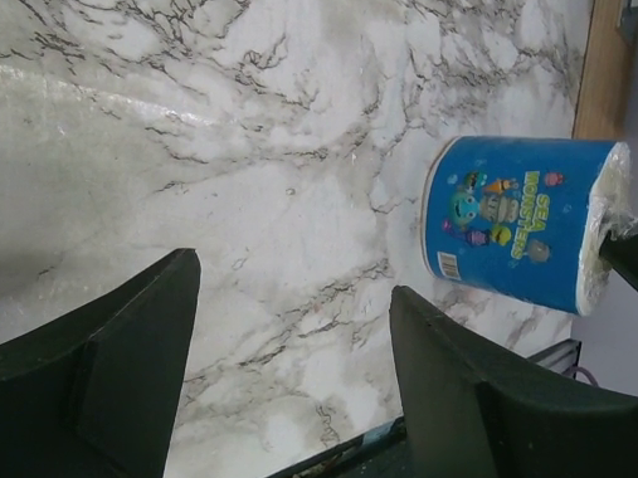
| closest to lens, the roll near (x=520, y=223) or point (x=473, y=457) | point (x=473, y=457) |
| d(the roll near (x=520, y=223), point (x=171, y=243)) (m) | 0.20 |
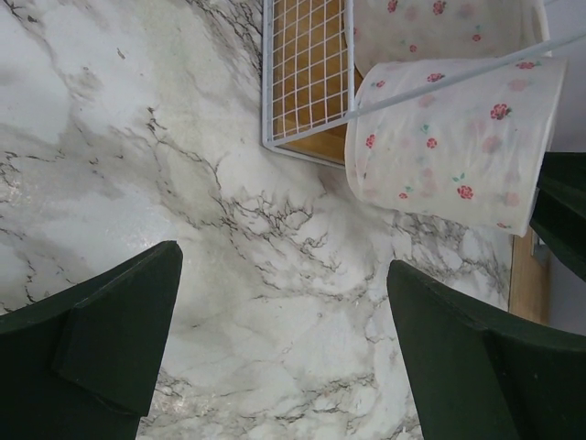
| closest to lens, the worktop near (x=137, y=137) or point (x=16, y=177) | point (x=16, y=177) |
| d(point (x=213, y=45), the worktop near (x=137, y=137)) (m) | 0.09 |
